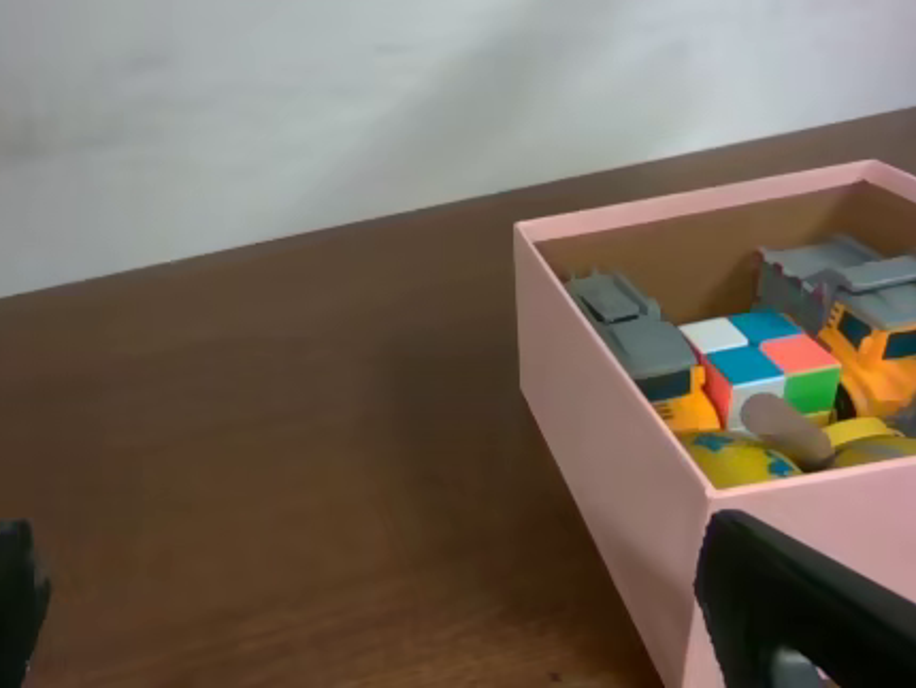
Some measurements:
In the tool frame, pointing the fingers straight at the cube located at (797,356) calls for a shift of 18.7 cm right and 8.2 cm down.
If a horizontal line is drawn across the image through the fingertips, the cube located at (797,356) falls above it.
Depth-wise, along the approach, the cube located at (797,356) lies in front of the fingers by 19.3 cm.
